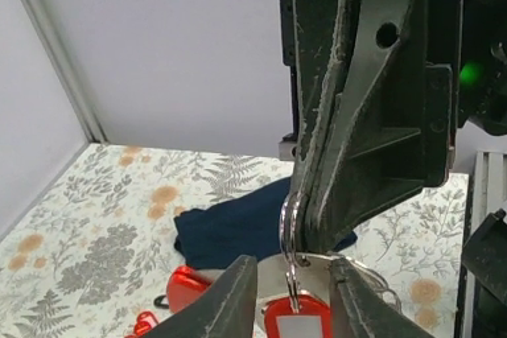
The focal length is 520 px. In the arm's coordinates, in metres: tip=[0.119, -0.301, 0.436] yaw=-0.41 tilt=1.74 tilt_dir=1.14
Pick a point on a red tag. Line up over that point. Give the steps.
Red tag: pixel (300, 336)
Spot straight below the gripper: (290, 294)
Offset right in the picture ≈ 0.001 m
Offset up in the picture ≈ -0.005 m
Picture right, in the arm's axes = (cos(yaw), sin(yaw)) = (cos(-0.41), sin(-0.41)) = (0.917, -0.399)
Picture up, in the arm's axes = (-sin(yaw), cos(yaw)) = (0.399, 0.917)
Move = offset right * picture right + offset up * picture up = 0.001 * (0.917, -0.399) + (-0.005) * (0.399, 0.917) = (-0.001, -0.005) m
Target = tip + move = (0.119, -0.301) + (-0.001, -0.005) = (0.118, -0.306) m
Length of the move = sqrt((-0.001)^2 + (-0.005)^2) = 0.005 m
Lined up before moving (within 0.02 m)? 0.005 < 0.02, so yes
